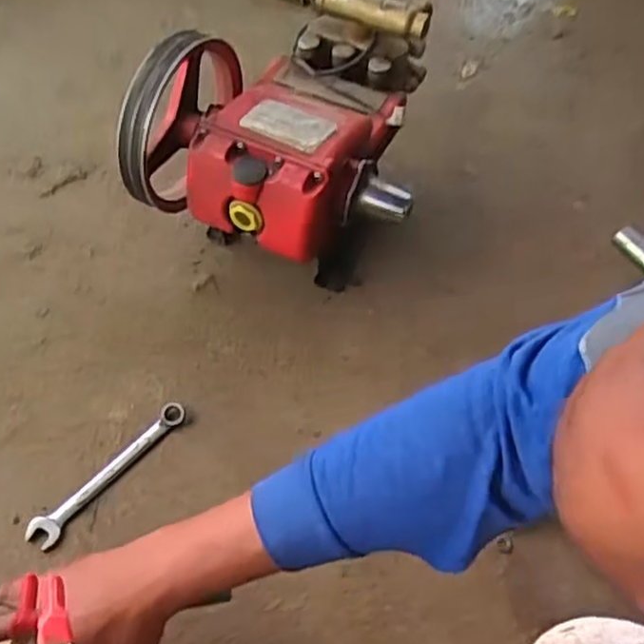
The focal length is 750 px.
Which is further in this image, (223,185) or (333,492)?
(223,185)

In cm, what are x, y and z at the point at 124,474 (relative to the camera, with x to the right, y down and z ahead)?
(-18.4, 14.2, 68.3)

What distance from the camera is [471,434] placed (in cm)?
43.9

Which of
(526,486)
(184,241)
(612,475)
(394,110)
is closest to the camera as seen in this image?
(612,475)

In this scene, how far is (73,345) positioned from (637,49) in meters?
0.949

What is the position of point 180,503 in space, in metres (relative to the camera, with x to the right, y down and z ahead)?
(-0.130, 0.166, 0.673)

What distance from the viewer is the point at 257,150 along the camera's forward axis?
2.285 ft

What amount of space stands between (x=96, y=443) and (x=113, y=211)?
30.9 cm

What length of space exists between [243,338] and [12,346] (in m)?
0.244

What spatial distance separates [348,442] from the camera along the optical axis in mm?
461

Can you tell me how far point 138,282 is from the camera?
2.720ft

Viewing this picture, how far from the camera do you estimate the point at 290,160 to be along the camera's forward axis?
686mm

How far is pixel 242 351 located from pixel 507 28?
0.728 metres

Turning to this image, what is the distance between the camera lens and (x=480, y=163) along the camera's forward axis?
97.7cm

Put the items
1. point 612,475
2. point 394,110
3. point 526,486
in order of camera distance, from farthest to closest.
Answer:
point 394,110
point 526,486
point 612,475

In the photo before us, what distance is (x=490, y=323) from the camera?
82.8cm

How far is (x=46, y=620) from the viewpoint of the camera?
0.320 meters

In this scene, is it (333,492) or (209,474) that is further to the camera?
(209,474)

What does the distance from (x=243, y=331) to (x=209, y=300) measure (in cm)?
6.1

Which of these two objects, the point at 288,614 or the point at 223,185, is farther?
the point at 223,185

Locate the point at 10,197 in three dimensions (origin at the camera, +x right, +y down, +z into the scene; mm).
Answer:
(-380, -153, 894)

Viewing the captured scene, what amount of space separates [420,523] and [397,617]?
21.5 cm

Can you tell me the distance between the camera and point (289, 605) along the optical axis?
622 mm
